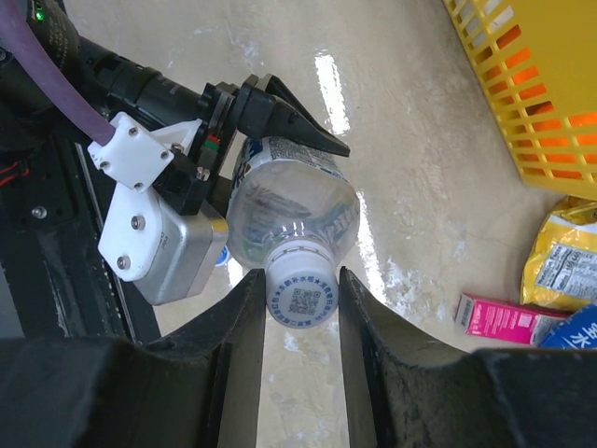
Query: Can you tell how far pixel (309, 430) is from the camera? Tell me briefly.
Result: Roughly 0.421 m from the viewpoint.
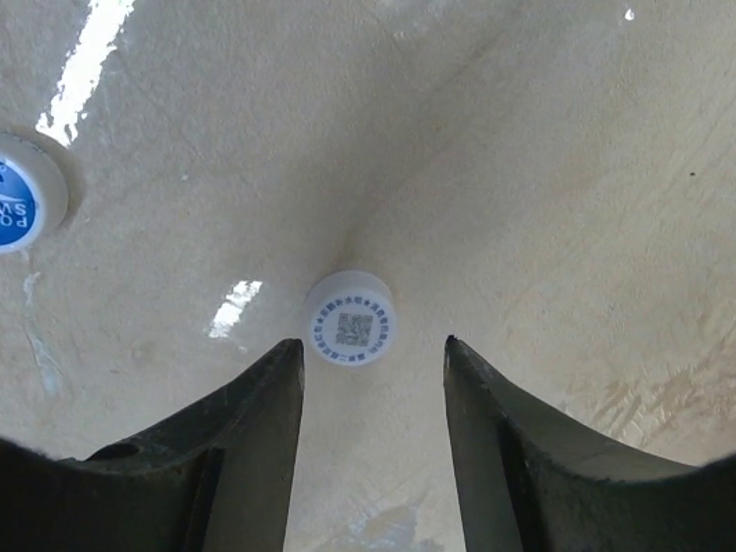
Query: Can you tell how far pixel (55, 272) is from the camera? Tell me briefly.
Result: Roughly 0.167 m from the viewpoint.
